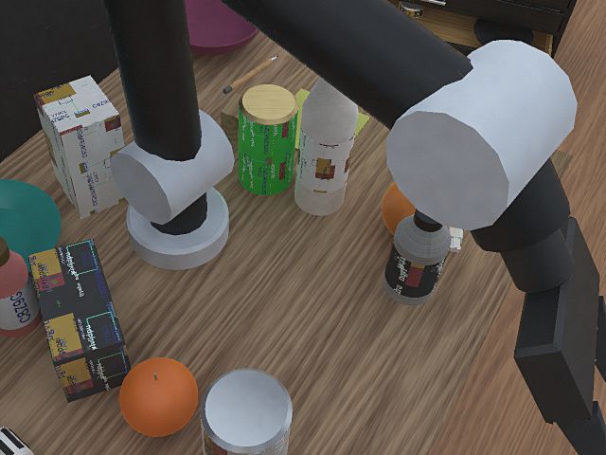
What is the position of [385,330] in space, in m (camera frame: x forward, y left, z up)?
(0.775, -0.087, -0.108)

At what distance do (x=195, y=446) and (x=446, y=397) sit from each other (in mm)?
249

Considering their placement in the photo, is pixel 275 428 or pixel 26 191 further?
pixel 26 191

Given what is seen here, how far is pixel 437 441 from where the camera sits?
162.8cm

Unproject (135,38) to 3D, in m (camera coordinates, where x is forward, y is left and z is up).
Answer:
(0.609, 0.138, 0.156)

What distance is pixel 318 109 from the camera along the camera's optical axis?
2.483ft

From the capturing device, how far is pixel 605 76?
2.512m

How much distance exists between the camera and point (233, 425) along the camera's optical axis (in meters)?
0.580

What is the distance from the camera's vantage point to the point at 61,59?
1130mm

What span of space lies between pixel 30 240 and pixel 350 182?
0.378 meters

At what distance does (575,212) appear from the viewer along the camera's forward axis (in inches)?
82.57

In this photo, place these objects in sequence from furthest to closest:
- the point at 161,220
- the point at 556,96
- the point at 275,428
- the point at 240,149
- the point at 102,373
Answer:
1. the point at 240,149
2. the point at 161,220
3. the point at 102,373
4. the point at 275,428
5. the point at 556,96

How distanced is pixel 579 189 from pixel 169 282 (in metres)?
1.675

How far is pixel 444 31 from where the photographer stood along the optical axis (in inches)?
95.70

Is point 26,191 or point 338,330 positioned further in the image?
point 26,191

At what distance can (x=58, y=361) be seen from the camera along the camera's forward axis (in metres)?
0.640

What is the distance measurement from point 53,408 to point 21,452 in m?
0.058
